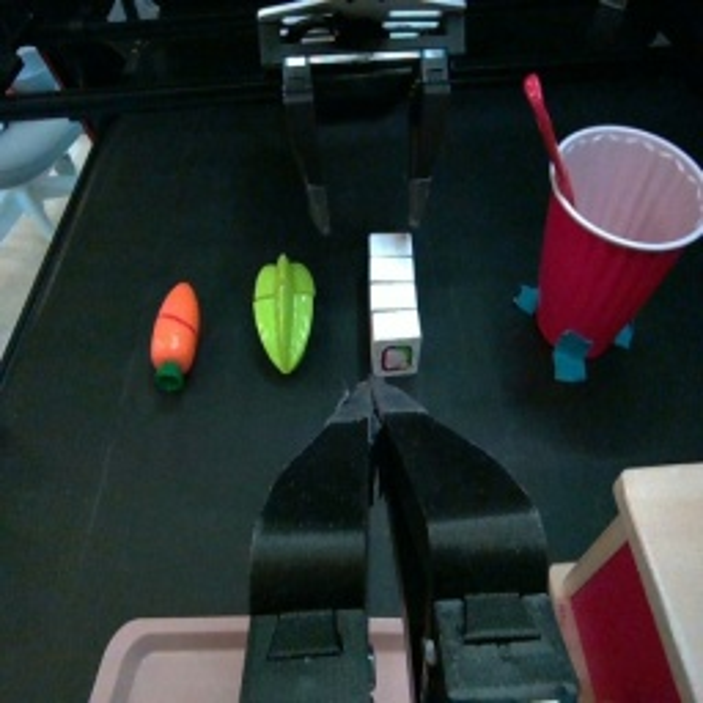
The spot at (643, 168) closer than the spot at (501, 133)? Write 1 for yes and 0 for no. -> 1
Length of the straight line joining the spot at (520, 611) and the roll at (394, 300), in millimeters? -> About 263 millimetres
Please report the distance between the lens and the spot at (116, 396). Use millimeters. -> About 341 millimetres
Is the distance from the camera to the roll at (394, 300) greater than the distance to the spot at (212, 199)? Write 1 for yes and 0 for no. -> 0
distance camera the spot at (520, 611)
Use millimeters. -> About 72 millimetres
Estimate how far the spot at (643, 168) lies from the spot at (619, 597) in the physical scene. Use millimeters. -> About 231 millimetres
